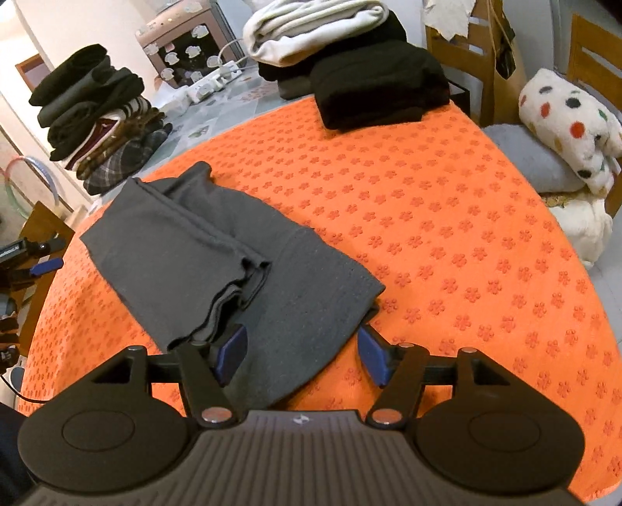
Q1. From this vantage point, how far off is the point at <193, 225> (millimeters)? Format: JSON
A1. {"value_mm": 267}

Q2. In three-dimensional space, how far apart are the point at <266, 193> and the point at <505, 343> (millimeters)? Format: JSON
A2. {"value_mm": 268}

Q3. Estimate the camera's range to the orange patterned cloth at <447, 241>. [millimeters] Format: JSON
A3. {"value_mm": 199}

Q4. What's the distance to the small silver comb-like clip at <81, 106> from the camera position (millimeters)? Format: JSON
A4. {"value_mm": null}

